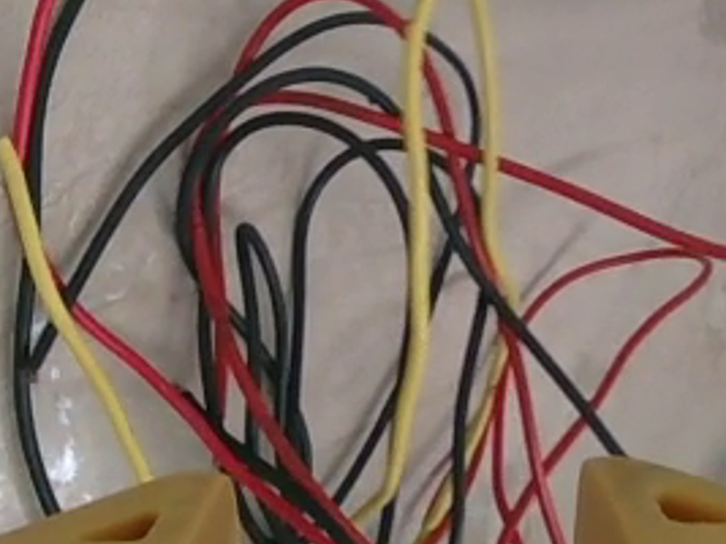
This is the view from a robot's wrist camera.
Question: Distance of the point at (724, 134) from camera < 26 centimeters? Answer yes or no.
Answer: no

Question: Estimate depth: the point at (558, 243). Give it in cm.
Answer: 36.3 centimeters

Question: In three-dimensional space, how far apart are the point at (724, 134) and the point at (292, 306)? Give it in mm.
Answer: 256 millimeters

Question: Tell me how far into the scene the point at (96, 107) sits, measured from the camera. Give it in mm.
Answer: 224 millimeters

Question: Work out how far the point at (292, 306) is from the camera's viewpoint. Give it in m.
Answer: 0.273 meters

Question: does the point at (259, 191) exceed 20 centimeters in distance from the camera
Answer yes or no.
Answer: yes

